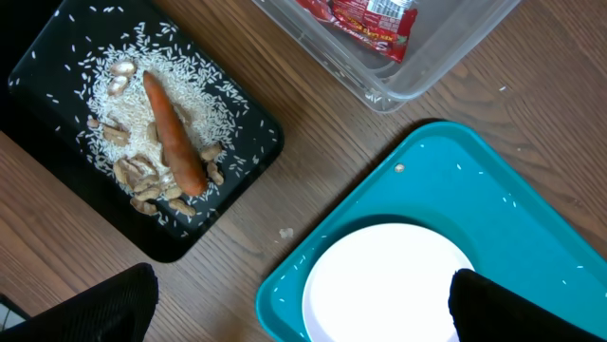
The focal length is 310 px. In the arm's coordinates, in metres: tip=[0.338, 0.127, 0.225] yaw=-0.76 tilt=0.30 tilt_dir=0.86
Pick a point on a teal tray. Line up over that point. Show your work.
Teal tray: at (458, 194)
Where the gripper would land: (307, 170)
Offset right in the image ≈ 0.156 m
Offset up in the image ≈ -0.022 m
Image right, in the arm's axes = (cos(yaw), sin(yaw)) = (cos(-0.76), sin(-0.76)) = (0.725, -0.689)
Image up, in the arm's axes = (-sin(yaw), cos(yaw)) = (0.689, 0.725)
Move = offset right × image right + offset up × image up = 0.156 × (0.725, -0.689) + (-0.022) × (0.689, 0.725) = (0.098, -0.123) m
Target = tip + move = (0.338, 0.127) + (0.098, -0.123) = (0.436, 0.004) m
Distance to move = √(0.098² + (-0.123)²) = 0.157 m
Already lined up (within 0.02 m)? 0.157 ≥ 0.02, so no
